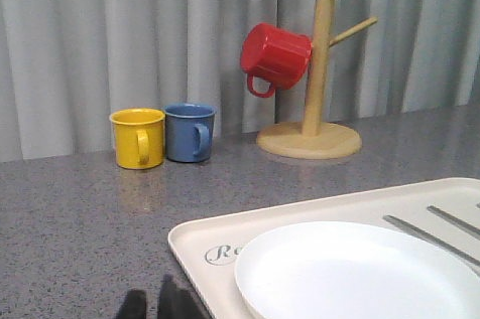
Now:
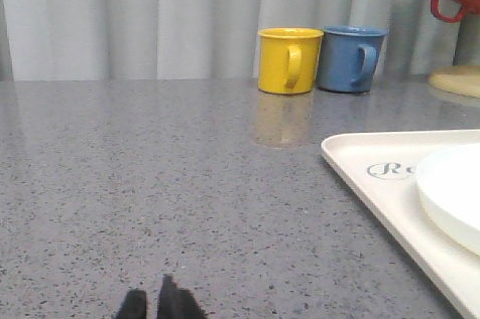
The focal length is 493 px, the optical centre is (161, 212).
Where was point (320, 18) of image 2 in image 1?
[162, 94]
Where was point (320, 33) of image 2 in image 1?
[162, 115]
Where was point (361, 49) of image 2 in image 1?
[196, 129]
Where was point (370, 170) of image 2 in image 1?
[207, 256]
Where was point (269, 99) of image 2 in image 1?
[127, 176]
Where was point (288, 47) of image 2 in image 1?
[137, 132]
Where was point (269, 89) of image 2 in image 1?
[126, 165]
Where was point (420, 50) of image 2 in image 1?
[247, 113]
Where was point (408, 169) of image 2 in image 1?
[236, 251]
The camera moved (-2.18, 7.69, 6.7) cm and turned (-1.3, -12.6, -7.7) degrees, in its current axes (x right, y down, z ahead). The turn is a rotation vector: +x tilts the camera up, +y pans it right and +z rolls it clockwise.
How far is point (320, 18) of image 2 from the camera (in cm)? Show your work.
In image 1: (162, 94)
Lens distortion: small
With the camera's turn undone = (162, 94) rotated by (1.3, 12.6, 7.7) degrees = (290, 87)
Shift in y = 87 - 18 = 69 px
Pixels from centre = 87 - 212 = -125 px
Depth = (focal length * move down - pixels from centre * move ahead) / shift = (493 * 7.69 - (-125) * 6.7) / 69 = (3791.17 - (-837.5)) / 69 = 4628.67 / 69 = 67.1 cm
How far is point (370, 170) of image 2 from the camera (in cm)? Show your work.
In image 1: (207, 256)
Lens distortion: small
With the camera's turn undone = (207, 256) rotated by (1.3, 12.6, 7.7) degrees = (314, 260)
Shift in y = 260 - 170 = 90 px
Pixels from centre = 260 - 212 = 48 px
Depth = (focal length * move down - pixels from centre * move ahead) / shift = (493 * 7.69 - 48 * 6.7) / 90 = (3791.17 - 321.6) / 90 = 3469.57 / 90 = 38.6 cm
